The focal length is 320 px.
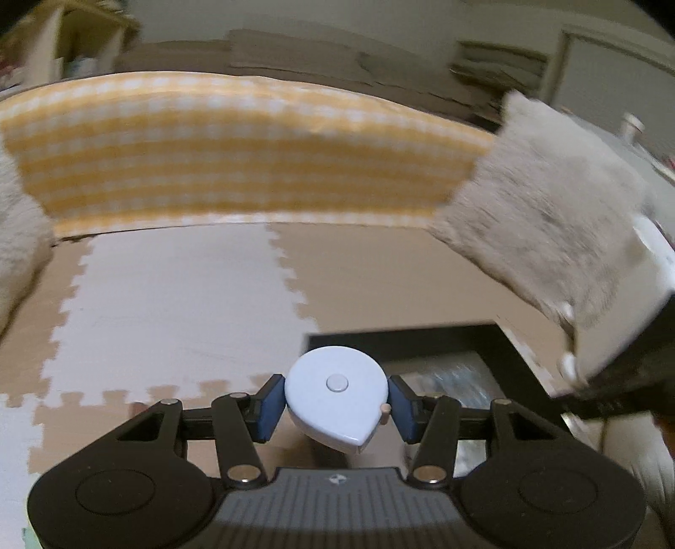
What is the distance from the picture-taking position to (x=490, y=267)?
1.676 feet

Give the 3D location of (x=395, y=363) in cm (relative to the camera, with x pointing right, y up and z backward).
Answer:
(5.4, -5.1, -28.7)

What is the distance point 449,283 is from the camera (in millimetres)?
470

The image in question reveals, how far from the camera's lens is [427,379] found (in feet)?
0.968

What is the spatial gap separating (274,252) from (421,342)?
0.247 m

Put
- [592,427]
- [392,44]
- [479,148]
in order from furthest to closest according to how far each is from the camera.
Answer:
[392,44]
[479,148]
[592,427]

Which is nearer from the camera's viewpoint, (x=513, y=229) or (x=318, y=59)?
(x=513, y=229)

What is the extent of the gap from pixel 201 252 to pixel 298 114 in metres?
0.227

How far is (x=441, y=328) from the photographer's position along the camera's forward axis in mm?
275

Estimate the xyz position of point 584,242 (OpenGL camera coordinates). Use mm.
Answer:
(411, 109, -396)

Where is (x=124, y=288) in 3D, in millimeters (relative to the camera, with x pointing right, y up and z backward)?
(-252, 23, -312)

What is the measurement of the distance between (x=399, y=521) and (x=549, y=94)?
189.9 cm

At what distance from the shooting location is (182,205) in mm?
420

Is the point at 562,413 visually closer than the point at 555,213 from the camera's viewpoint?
Yes

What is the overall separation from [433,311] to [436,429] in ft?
1.113

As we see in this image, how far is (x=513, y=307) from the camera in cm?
46.3

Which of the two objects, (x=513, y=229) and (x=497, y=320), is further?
(x=513, y=229)

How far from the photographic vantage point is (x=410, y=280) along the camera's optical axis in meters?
0.450

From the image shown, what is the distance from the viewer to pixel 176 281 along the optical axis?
343mm

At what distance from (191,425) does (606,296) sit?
0.499 meters

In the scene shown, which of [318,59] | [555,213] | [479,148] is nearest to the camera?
[555,213]

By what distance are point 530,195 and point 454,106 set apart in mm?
1529

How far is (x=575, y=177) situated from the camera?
38.3 centimetres
